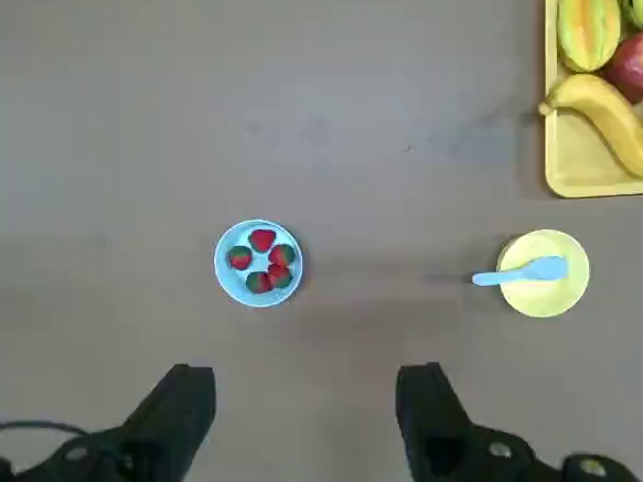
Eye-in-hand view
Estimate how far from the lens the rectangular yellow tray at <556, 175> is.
about 548 millimetres
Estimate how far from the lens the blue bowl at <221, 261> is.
about 587 millimetres
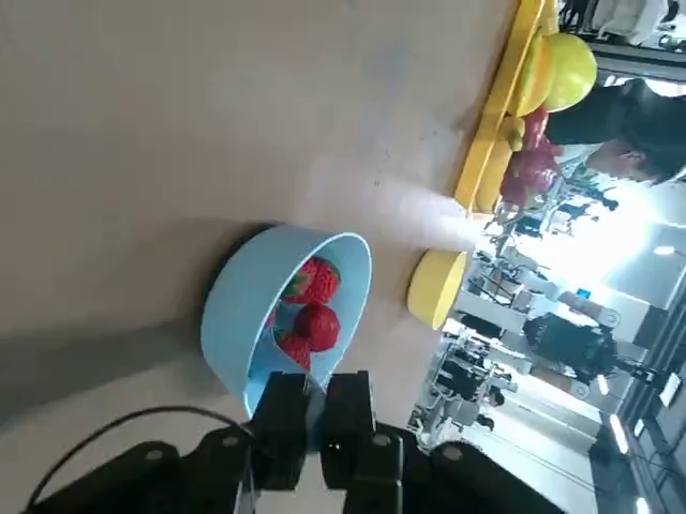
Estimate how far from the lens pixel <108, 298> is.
about 168 millimetres
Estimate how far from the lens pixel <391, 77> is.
about 310 millimetres
